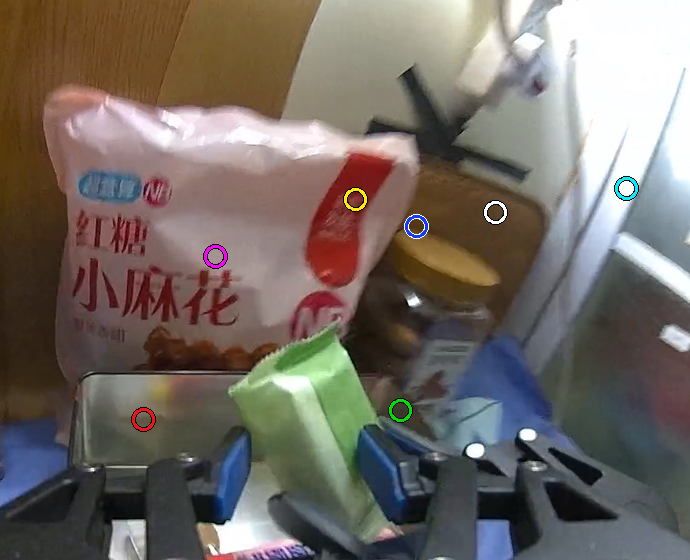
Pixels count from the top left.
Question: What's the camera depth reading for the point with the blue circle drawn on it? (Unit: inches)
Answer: 15.4

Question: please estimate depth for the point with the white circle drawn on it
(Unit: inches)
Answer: 17.5

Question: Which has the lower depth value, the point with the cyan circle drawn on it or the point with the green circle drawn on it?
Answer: point with the green circle drawn on it

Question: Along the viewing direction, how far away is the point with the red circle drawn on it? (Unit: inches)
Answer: 8.8

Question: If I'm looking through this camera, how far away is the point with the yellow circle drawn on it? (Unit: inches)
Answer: 11.6

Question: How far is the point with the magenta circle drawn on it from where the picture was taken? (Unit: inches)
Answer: 9.4

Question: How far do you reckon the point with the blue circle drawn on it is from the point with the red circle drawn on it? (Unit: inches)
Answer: 10.7

